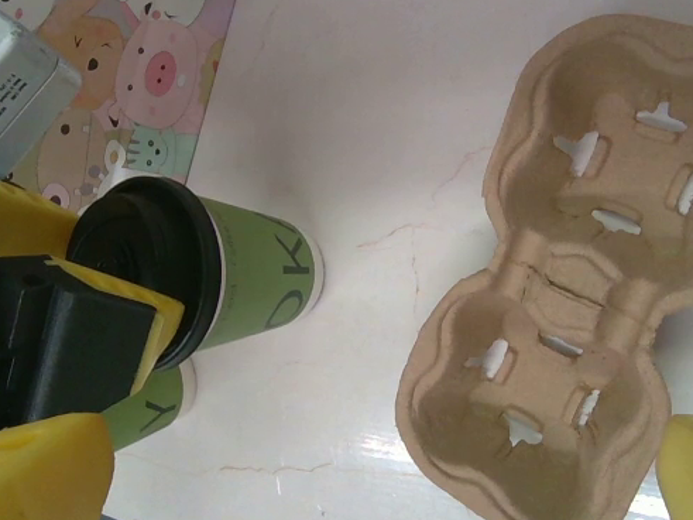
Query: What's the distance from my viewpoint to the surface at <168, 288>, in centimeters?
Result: 23.2 centimeters
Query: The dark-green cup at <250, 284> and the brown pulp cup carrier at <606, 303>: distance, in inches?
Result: 6.1 inches
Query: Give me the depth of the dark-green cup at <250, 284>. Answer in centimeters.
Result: 26.2 centimeters
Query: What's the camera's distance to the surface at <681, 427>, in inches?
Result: 3.4 inches
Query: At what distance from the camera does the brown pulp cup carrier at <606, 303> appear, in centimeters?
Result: 21.0 centimeters
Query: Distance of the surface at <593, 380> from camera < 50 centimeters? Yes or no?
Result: yes
